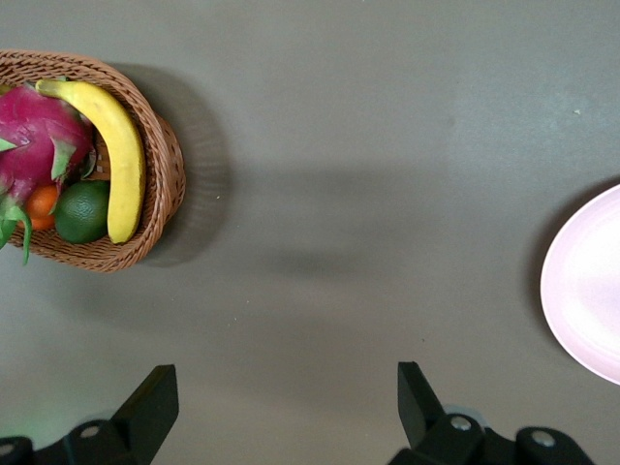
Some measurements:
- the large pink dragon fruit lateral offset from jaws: left 0.27 meters
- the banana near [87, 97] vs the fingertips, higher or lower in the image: higher
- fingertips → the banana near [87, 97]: 0.38 meters
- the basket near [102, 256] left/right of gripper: left
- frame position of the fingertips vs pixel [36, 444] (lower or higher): higher
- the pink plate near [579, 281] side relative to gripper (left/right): right
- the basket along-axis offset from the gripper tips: 0.30 meters
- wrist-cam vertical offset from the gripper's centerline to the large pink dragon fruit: up 0.13 meters
